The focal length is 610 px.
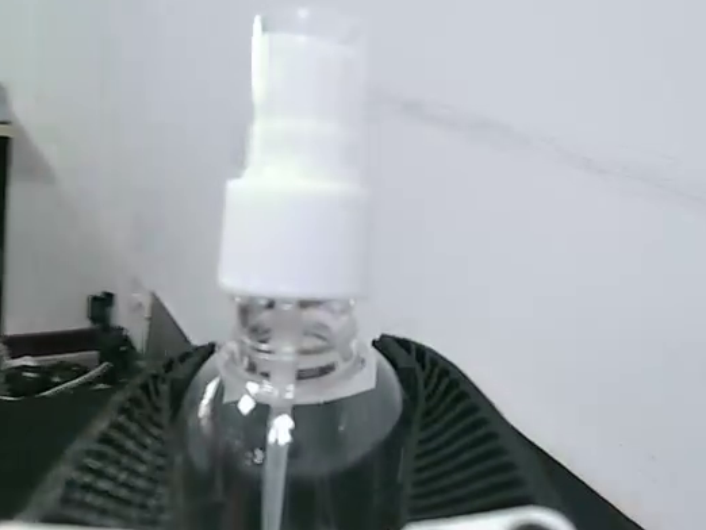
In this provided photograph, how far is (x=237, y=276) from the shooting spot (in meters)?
0.10

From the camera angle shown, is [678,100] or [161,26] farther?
[161,26]

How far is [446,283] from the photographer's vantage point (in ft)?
1.97

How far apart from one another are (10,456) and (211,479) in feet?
1.04

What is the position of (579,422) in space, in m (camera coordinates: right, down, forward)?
(0.179, 0.125, 0.500)

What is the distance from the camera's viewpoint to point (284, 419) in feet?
0.33

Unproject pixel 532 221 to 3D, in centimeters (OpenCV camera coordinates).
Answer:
(14.9, -3.7, 51.9)

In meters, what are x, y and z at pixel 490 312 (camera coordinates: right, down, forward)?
(0.124, 0.043, 0.561)

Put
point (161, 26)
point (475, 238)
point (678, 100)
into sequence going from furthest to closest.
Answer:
1. point (161, 26)
2. point (475, 238)
3. point (678, 100)

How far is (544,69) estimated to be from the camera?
491 mm

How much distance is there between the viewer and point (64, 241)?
1.60 metres

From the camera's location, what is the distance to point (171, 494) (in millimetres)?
91

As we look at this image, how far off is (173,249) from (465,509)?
1047 millimetres

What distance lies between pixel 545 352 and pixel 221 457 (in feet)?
1.50

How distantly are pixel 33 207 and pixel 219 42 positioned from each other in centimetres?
95.1

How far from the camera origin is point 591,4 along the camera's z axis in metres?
0.46

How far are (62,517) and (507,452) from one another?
6.4 centimetres

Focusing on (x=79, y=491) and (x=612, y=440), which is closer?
(x=79, y=491)

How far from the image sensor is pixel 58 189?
1.57 m

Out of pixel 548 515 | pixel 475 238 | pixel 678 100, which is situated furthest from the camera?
pixel 475 238

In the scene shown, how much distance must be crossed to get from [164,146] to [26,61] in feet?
2.56

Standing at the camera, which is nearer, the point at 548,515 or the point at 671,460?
the point at 548,515

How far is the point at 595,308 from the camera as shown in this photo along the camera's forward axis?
0.48 m
